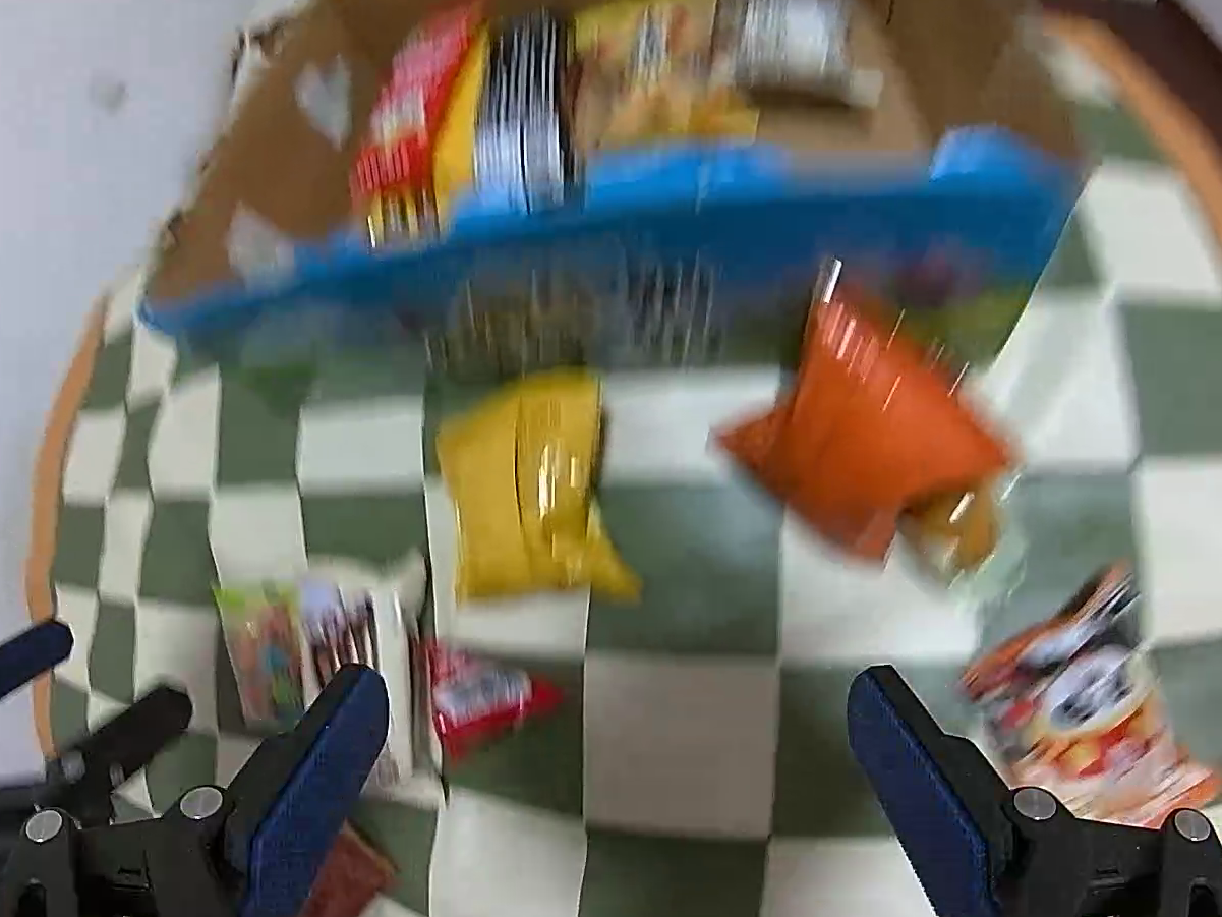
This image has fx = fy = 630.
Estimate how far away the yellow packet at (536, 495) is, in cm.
24.9
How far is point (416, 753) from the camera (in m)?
0.27
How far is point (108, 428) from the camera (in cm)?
38.9
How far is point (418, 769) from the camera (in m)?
0.27
